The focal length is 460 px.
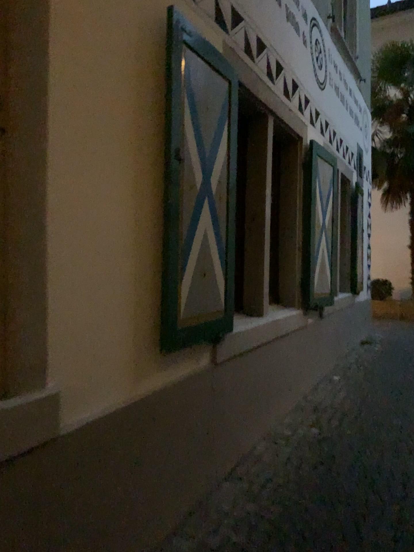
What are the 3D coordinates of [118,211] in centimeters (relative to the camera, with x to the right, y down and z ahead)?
(-35, -24, 185)

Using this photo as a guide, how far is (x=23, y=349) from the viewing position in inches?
57.0

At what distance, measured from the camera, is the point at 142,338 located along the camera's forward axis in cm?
202

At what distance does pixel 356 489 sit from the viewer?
2.61m

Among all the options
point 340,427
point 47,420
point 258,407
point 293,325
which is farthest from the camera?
point 293,325

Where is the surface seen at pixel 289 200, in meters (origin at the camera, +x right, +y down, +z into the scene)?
(0.77, -0.64, 4.25)

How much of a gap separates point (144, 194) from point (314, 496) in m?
1.87

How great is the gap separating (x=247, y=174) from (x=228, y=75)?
3.27 ft

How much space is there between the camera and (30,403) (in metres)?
1.43

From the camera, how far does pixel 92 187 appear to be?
1716mm

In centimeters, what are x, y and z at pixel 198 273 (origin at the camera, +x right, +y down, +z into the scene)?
(-4, 2, 235)

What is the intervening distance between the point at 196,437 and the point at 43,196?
154 cm

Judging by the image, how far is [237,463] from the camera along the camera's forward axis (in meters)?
2.84

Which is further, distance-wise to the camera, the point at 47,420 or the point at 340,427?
the point at 340,427

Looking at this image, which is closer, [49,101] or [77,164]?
[49,101]

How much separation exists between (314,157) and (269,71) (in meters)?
1.12

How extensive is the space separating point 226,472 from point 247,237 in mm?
1648

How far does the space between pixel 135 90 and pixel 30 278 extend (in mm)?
946

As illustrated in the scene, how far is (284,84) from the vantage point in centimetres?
367

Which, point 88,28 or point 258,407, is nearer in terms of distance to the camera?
point 88,28

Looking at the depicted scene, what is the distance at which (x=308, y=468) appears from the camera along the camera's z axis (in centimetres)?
284

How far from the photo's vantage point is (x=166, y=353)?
2191 mm

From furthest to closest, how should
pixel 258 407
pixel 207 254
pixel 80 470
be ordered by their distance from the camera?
1. pixel 258 407
2. pixel 207 254
3. pixel 80 470
